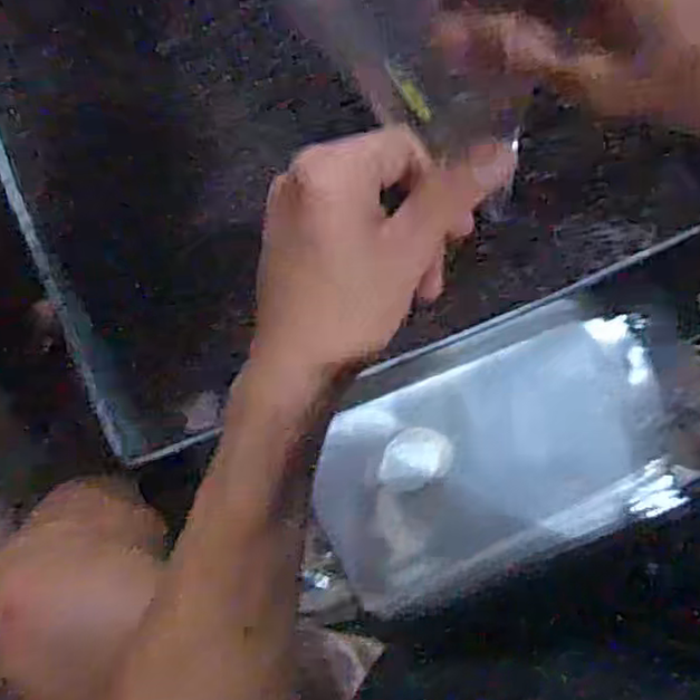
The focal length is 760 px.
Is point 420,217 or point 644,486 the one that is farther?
point 644,486

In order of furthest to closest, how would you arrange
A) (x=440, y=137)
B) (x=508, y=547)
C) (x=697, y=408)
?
(x=697, y=408), (x=508, y=547), (x=440, y=137)

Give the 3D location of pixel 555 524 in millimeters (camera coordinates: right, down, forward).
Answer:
(130, 110, 478)

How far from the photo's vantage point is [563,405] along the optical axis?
1.638ft

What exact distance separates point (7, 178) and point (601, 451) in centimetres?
43.7

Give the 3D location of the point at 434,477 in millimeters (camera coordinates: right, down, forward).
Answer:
(55, 82, 486)

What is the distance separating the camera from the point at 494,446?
19.67 inches

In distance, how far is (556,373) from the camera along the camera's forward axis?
503 millimetres

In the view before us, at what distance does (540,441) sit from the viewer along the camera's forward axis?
49.7 centimetres

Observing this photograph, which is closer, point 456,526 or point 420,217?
point 420,217

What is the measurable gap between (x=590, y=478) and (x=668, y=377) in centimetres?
11.6

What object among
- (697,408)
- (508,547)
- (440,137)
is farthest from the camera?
(697,408)

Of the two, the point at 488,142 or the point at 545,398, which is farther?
the point at 545,398

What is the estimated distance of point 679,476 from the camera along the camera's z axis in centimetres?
47.4

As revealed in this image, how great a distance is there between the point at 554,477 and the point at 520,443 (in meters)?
0.03

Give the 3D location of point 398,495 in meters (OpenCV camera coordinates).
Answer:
(0.031, 0.092, 0.478)

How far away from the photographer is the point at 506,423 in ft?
1.65

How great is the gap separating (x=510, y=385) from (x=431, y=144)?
9.55 inches

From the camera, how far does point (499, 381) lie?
508 mm

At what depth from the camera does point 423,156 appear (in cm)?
30.0

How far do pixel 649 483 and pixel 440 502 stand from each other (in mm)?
130

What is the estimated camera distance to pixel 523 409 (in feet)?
1.65

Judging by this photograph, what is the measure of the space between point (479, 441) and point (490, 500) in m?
0.04
